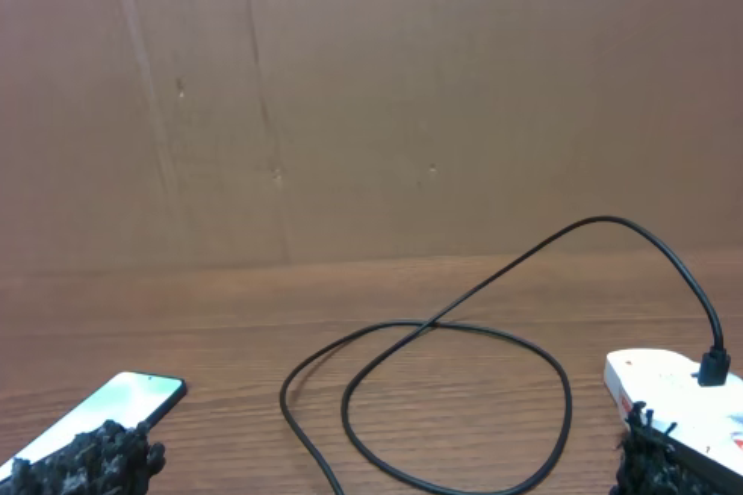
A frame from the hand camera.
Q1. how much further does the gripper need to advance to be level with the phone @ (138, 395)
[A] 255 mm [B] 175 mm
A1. [A] 255 mm

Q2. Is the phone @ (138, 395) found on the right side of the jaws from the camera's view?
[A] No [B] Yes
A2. [A] No

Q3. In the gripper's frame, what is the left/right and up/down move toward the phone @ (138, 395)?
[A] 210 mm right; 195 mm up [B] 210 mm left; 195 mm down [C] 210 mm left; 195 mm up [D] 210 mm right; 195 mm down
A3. [B] 210 mm left; 195 mm down

